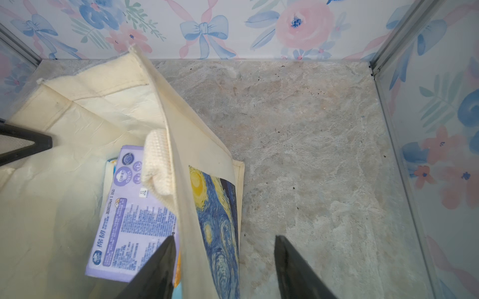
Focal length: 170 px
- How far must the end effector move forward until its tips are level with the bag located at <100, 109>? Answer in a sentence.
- Measured along the approach axis, the fingertips are short of the bag located at <100, 109> by 155 millimeters.
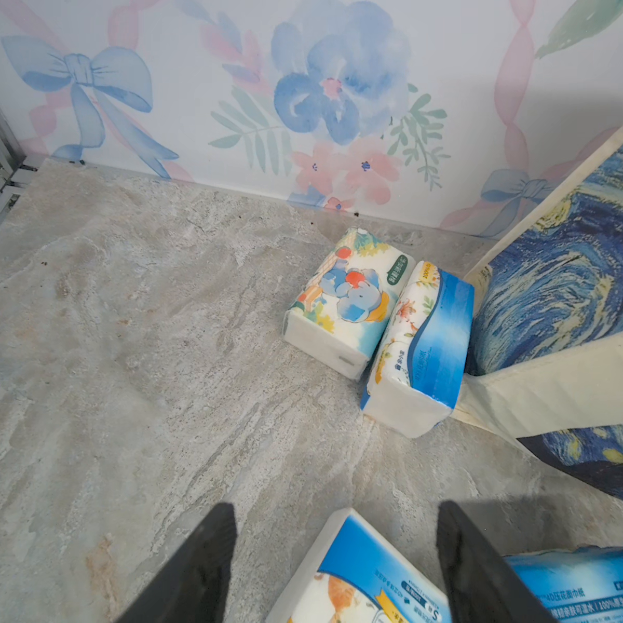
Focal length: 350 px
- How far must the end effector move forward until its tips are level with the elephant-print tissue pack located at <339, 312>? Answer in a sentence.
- Measured along the approach axis, the fingertips are short of the elephant-print tissue pack located at <339, 312> by 240 millimeters.
